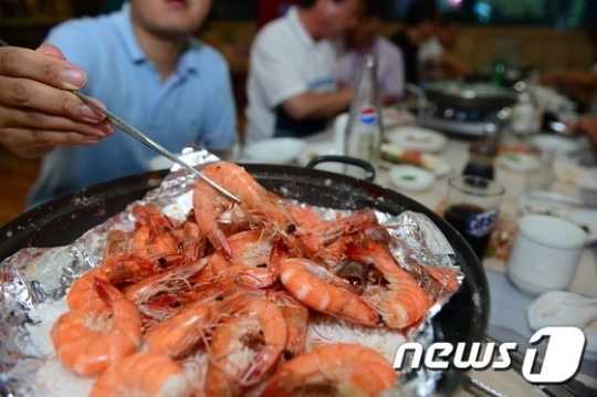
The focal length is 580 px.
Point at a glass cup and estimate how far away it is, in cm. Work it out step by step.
Location: (473, 209)
Edges: (470, 176), (479, 258)
Span in the image = √((479 − 470)² + (258 − 176)²) = 82 px
True span ≈ 10.7 cm
Distance = focal length × true span ÷ span in the image = 580 × 10.7 ÷ 82 = 75.7 cm
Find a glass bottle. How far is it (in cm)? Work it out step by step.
Location: (365, 116)
Edges: (362, 158), (369, 55)
Span in the image = √((369 − 362)² + (158 − 55)²) = 103 px
True span ≈ 17.7 cm
Distance = focal length × true span ÷ span in the image = 580 × 17.7 ÷ 103 = 99.7 cm
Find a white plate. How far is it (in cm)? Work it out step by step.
Location: (425, 159)
Edges: (381, 147), (451, 169)
Span in the image = √((451 − 381)² + (169 − 147)²) = 73 px
True span ≈ 13.2 cm
Distance = focal length × true span ÷ span in the image = 580 × 13.2 ÷ 73 = 104.9 cm
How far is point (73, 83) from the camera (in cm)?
60.9
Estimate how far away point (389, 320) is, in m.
0.579
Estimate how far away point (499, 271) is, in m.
0.770
